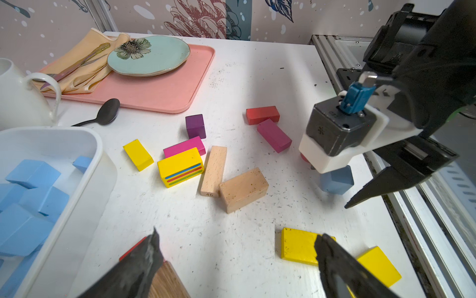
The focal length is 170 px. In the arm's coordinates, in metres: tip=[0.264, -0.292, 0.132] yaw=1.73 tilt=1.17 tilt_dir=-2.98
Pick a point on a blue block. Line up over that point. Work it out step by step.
Blue block: at (40, 170)
Going straight down, the gripper lands at: (238, 268)
Offset right in the picture ≈ -0.266 m
Offset up in the picture ≈ 0.099 m
Picture right, in the arm's axes = (cos(yaw), sin(yaw)) = (cos(1.73), sin(1.73)) = (-0.159, 0.987)
Picture up, in the arm's axes = (-sin(yaw), cos(yaw)) = (-0.987, -0.159)
Move = offset right × picture right + offset up × picture up = -0.266 × (-0.159, 0.987) + 0.099 × (-0.987, -0.159) = (-0.055, -0.278) m
Goal = tip + move = (0.264, -0.292) + (-0.055, -0.278) = (0.209, -0.570) m
Length of the move = √((-0.055)² + (-0.278)²) = 0.283 m
Lined up before the move (within 0.02 m)? 0.283 ≥ 0.02, so no
